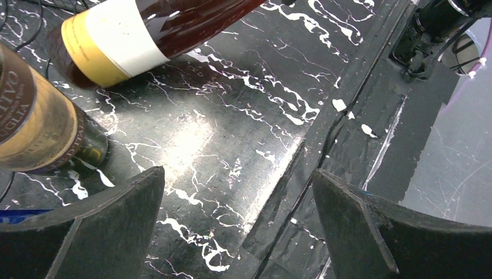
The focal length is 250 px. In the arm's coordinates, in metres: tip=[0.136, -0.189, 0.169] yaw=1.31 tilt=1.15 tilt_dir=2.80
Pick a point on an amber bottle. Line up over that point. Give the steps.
Amber bottle: pixel (122, 38)
Where the gripper would land: (216, 191)
Gap right in the image ~ -0.100 m
Gap up in the image ~ 0.135 m
Image right, in the arm's axes = (cos(yaw), sin(yaw)) = (cos(1.31), sin(1.31)) = (0.258, 0.966)
Image up, in the arm's axes = (-sin(yaw), cos(yaw)) = (-0.966, 0.258)
Move = gap right * image right + gap up * image up = -0.100 * (0.258, 0.966) + 0.135 * (-0.966, 0.258) = (-0.156, -0.062) m
New position = tip + move = (0.136, -0.189) + (-0.156, -0.062) = (-0.020, -0.251) m
Length of the move = sqrt((-0.156)**2 + (-0.062)**2) = 0.168 m
Lined up already (within 0.02 m)? 0.168 >= 0.02, so no
